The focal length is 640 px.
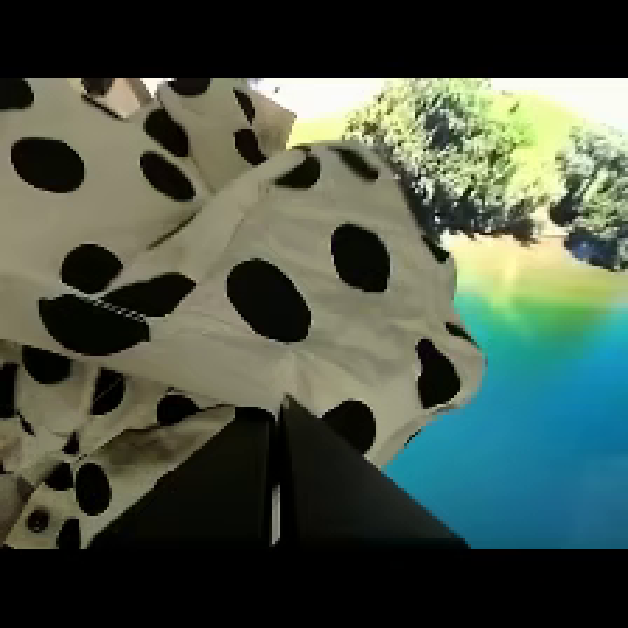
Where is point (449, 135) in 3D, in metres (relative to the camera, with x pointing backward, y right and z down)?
(-0.339, 0.094, -0.112)

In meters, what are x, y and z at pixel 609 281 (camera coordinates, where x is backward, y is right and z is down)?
(-0.352, 0.184, -0.037)

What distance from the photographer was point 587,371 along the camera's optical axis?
36.5 cm

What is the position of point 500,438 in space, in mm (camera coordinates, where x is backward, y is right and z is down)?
(-377, 133, 53)

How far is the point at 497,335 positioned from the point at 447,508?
10.9 centimetres

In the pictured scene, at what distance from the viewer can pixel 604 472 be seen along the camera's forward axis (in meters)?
0.377

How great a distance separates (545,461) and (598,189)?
15.5 cm

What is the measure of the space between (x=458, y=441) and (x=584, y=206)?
0.146 m

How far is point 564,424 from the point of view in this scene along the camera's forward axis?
1.223 ft

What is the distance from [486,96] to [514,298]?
10.8 cm

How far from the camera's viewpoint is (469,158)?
0.341 m

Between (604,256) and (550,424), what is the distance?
99 mm

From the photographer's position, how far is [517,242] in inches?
13.75

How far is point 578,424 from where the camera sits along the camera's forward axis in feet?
1.221

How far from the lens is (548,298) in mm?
356

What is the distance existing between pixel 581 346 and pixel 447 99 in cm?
15.5

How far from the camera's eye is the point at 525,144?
337 mm

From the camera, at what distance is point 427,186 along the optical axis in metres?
0.346
